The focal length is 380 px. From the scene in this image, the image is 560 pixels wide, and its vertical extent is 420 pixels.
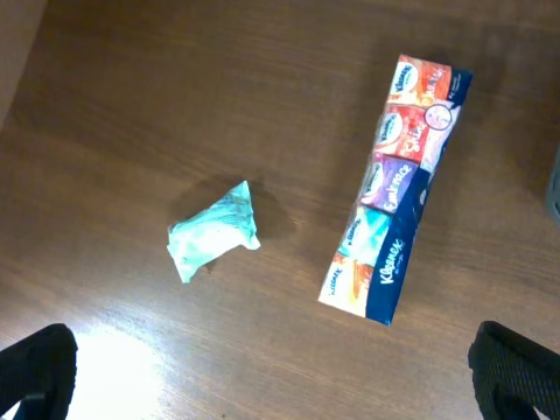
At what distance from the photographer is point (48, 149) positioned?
54.2cm

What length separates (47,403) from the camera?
0.265 feet

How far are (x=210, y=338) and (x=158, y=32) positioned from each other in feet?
1.360

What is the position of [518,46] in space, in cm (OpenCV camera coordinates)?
(26.5, -18.2, 41.2)

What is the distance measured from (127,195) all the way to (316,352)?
1.023ft

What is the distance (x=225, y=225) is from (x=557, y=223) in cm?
34.8

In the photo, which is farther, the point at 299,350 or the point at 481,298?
the point at 299,350

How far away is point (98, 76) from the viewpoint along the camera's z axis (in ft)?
1.759

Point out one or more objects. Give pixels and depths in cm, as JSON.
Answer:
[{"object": "crumpled teal wrapper", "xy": [214, 229], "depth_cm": 42.5}]

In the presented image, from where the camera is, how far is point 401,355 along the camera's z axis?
40.4cm

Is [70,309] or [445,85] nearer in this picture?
[445,85]

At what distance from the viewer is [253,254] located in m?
0.455

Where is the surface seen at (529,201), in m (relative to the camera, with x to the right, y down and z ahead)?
(0.263, -0.009, 0.391)

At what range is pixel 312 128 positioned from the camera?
456mm

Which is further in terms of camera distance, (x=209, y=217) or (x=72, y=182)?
(x=72, y=182)

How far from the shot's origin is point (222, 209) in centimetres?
42.5

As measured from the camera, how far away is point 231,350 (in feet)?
1.470

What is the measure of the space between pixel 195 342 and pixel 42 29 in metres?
0.511
